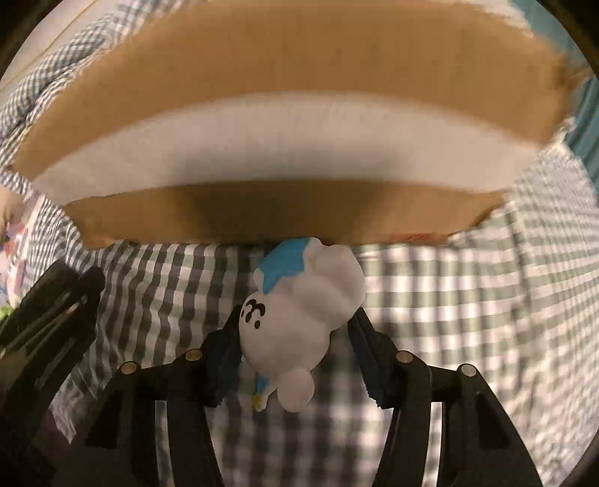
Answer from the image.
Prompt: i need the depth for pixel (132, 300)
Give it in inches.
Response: 4.8 in

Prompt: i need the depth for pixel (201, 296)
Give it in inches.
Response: 4.8 in

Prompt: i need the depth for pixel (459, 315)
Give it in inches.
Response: 4.3 in

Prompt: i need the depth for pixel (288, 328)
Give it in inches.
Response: 3.2 in

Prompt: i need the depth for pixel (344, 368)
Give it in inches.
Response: 4.2 in

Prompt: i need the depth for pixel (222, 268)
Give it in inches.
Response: 5.1 in

